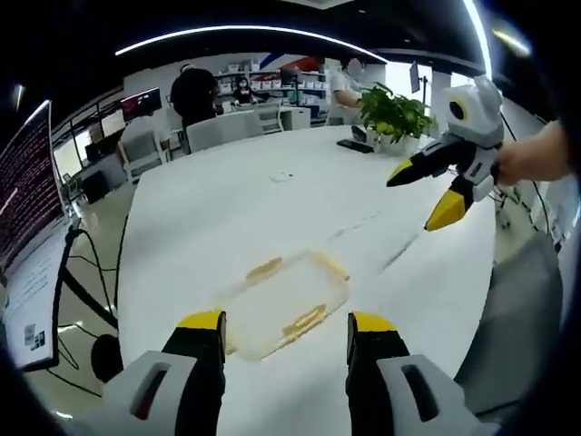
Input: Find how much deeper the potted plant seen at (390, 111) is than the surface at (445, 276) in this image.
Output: Approximately 37.8 cm.
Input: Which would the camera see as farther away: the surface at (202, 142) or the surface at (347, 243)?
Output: I think the surface at (202, 142).
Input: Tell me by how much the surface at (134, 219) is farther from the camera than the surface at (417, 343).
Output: The surface at (134, 219) is farther by 25.2 cm.
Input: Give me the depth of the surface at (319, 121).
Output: The camera is 446.4 cm from the surface at (319, 121).
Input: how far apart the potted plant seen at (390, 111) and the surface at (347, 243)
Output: About 68.4 cm.
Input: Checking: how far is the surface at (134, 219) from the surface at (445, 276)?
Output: My estimate is 75.3 cm.
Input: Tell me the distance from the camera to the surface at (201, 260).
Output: Close to 31.0 cm.
